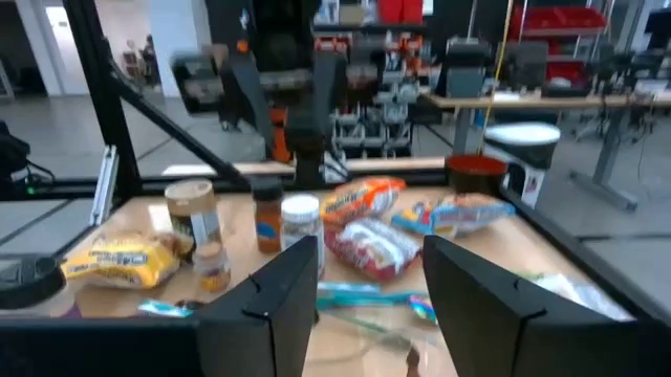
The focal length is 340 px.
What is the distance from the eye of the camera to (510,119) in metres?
2.546

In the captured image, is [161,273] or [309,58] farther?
[161,273]

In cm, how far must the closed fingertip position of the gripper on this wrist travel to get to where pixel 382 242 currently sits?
34.4

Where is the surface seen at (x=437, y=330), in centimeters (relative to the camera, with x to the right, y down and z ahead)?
(10.8, 15.1, 36.2)

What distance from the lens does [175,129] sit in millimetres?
637

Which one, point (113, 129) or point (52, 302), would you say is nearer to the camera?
point (52, 302)

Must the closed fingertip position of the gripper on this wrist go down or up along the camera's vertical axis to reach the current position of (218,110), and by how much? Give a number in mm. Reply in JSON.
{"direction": "up", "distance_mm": 88}

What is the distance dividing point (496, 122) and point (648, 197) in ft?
4.467

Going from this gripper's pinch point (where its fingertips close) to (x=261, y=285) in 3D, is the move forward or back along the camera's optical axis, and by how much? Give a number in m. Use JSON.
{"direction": "back", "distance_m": 0.039}

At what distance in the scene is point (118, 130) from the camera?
2.057 feet

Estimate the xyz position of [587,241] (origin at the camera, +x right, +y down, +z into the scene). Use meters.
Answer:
(1.557, 0.322, 2.081)

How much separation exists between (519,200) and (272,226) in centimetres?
43.9

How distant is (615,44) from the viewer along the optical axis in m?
4.421

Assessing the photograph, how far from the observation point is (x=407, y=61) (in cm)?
215.9

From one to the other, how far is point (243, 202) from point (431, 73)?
206.5 centimetres

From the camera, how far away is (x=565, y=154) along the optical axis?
3.428 metres

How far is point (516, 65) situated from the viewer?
256.8cm

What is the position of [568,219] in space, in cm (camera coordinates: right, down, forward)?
(162.3, 20.9, 235.0)

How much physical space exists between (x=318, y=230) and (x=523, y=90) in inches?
103.70

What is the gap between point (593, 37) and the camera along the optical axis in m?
4.233

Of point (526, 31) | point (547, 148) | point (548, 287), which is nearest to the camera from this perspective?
point (548, 287)

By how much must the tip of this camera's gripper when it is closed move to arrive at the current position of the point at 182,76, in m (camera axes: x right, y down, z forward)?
(-0.135, -0.110, 0.162)

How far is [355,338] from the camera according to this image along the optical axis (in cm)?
35.3

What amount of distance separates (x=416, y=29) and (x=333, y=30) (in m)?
0.511

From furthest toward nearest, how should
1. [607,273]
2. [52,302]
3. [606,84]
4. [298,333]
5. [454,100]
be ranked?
[606,84] → [454,100] → [607,273] → [52,302] → [298,333]

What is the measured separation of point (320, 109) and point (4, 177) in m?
0.741

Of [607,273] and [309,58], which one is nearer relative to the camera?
[309,58]
